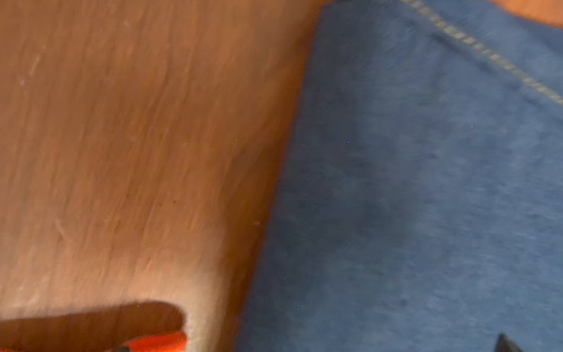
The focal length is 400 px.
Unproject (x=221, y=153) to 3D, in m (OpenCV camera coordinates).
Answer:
(-0.020, -0.008, 0.139)

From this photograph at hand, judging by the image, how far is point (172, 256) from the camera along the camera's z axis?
139mm

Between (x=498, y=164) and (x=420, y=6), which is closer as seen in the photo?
(x=420, y=6)

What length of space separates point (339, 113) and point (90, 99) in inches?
3.09

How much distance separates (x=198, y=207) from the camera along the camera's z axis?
139mm

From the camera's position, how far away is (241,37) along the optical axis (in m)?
0.135

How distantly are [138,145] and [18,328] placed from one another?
6.0 cm

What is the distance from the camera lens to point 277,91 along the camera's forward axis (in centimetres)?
14.1

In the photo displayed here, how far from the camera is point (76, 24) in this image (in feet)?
0.399

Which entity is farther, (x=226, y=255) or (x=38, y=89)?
(x=226, y=255)

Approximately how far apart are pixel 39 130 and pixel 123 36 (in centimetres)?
3.5

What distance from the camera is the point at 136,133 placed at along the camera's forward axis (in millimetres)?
131

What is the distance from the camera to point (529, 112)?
0.160 metres

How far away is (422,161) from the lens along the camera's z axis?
0.491 feet

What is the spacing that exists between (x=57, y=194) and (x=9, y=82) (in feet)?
0.108

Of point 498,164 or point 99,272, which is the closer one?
point 99,272

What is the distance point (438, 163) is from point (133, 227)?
11.0 cm

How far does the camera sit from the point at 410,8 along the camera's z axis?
13.5 cm

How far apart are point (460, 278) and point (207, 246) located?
0.332 feet

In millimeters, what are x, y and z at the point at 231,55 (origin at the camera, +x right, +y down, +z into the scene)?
(-17, -38, 135)

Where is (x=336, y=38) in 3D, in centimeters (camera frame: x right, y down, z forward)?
(1.9, -4.4, 13.3)
